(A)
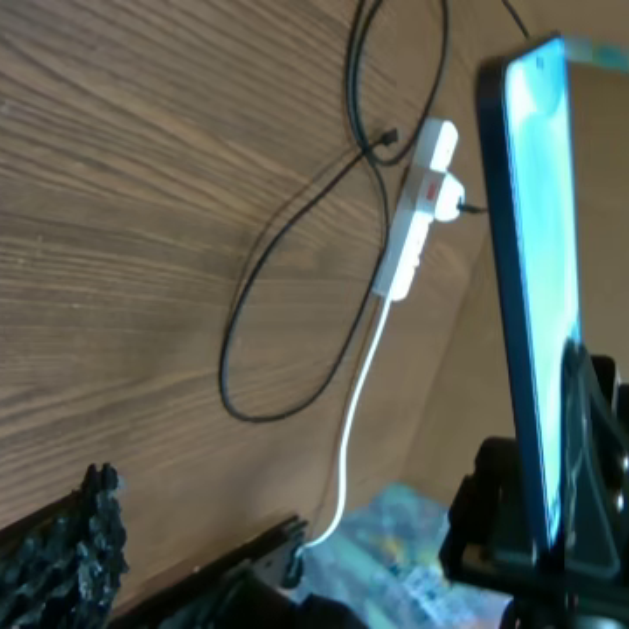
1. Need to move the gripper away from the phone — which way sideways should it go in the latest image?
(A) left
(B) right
(A)
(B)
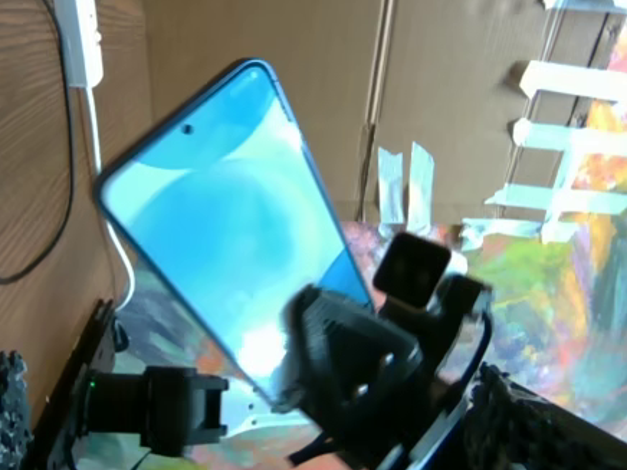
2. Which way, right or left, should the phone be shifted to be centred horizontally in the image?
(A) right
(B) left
(A)
